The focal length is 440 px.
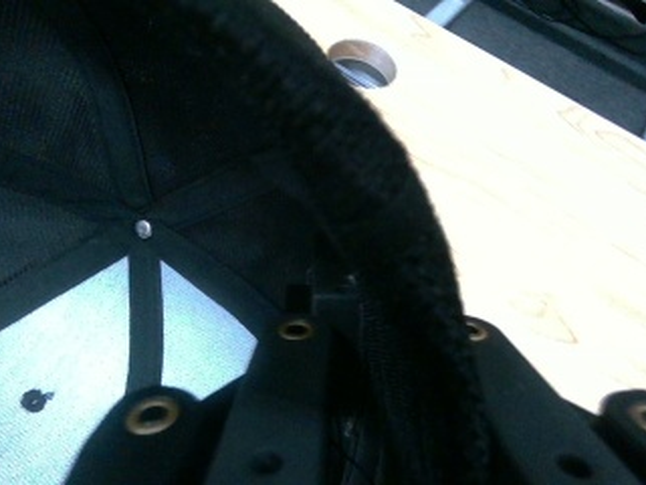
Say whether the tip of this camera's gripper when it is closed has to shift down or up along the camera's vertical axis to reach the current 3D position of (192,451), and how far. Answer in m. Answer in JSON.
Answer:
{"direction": "down", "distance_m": 0.020}

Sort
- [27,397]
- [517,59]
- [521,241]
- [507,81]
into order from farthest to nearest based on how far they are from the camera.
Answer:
1. [517,59]
2. [507,81]
3. [521,241]
4. [27,397]

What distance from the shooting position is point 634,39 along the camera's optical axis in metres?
1.632

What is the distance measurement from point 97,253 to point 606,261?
0.274 meters

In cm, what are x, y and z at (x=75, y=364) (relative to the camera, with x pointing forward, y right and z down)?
(17.4, -10.0, 4.9)

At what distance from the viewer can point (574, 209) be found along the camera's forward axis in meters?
0.275

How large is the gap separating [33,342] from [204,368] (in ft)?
0.230

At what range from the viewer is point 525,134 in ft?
0.988

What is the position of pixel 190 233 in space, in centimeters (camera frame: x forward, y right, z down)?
(18.3, -5.6, -0.4)

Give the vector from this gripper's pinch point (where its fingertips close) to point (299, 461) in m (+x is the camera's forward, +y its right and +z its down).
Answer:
(-0.061, -0.009, 0.019)

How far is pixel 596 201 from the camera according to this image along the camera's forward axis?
0.283 metres

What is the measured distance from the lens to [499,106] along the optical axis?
31.0 centimetres

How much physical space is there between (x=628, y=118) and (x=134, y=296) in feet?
5.420

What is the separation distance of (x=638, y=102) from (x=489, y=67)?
4.850 feet

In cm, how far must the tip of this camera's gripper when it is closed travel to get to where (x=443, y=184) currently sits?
16.9

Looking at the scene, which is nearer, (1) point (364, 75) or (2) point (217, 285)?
(2) point (217, 285)

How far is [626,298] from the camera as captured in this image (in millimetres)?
249

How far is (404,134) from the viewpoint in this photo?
0.910 feet

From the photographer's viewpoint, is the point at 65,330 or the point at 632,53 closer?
the point at 65,330

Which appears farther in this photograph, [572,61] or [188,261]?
[572,61]

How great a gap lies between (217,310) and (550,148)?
24.6cm

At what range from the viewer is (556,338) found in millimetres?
226

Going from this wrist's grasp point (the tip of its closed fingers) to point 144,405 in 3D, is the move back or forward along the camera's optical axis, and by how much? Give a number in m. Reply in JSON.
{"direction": "back", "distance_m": 0.052}

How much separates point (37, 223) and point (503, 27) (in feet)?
5.536

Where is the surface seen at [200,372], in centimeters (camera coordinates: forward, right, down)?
(17.8, -5.0, 5.3)

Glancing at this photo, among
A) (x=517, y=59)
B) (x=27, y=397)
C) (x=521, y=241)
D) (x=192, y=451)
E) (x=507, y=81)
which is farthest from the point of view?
(x=517, y=59)

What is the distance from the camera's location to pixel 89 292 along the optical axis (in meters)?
0.186
